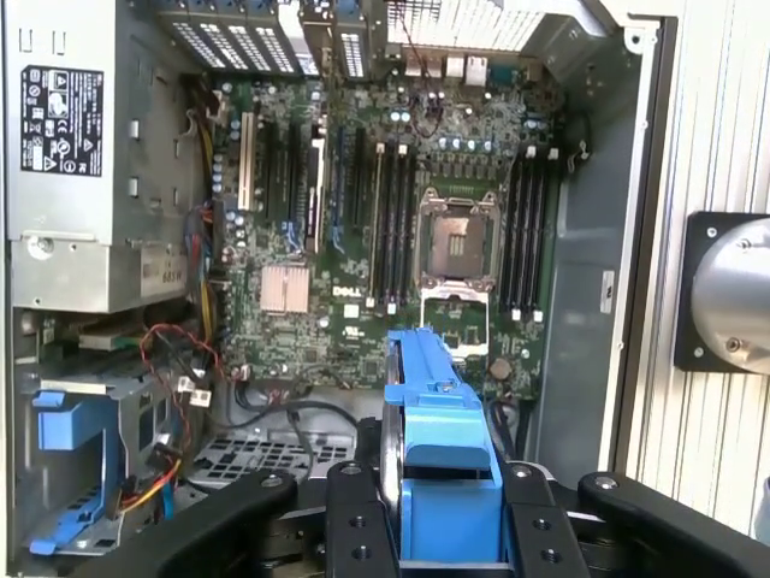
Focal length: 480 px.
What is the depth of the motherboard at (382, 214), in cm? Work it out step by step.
True size ≈ 29.1 cm
Edge pixels: (372, 387), (392, 74)
Apparent size = √((392 - 372)² + (387 - 74)²) = 314 px
Distance from the camera = focal length × true size / apparent size = 480 × 29.1 / 314 = 44.5 cm
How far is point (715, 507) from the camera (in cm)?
50.1
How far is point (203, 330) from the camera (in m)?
0.401
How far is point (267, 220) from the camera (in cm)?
44.0
